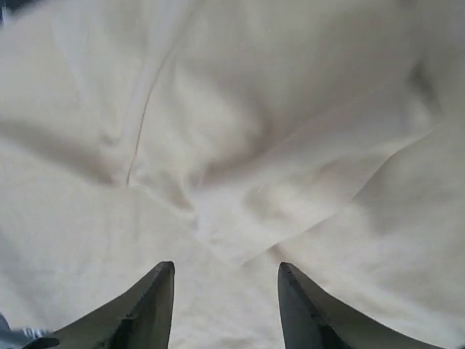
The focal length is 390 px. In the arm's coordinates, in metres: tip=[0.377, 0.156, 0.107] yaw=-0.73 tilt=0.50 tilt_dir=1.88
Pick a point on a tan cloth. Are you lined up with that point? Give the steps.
Tan cloth: at (232, 128)
Spot straight below the gripper: (298, 163)
Error right in the picture ≈ -0.042 m
Error up in the picture ≈ 0.015 m
Picture right, in the arm's axes = (cos(yaw), sin(yaw)) = (cos(-0.73), sin(-0.73)) = (0.745, -0.667)
Picture up, in the arm's axes = (-sin(yaw), cos(yaw)) = (0.667, 0.745)
Move = error right · picture right + error up · picture up = -0.042 · (0.745, -0.667) + 0.015 · (0.667, 0.745) = (-0.021, 0.039) m
New position = tip + move = (0.377, 0.156) + (-0.021, 0.039) = (0.356, 0.195) m
Length of the move = √((-0.021)² + 0.039²) = 0.044 m
Lined up (within 0.02 m)? 0.044 ≥ 0.02, so no
